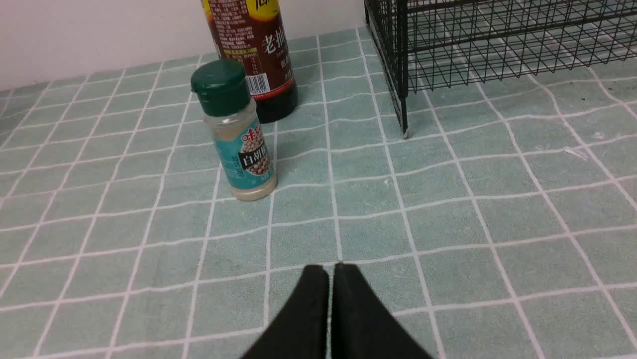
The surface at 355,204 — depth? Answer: 13.0 inches.
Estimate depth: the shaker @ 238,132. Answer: 12.1 inches.
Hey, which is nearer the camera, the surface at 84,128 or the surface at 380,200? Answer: The surface at 380,200.
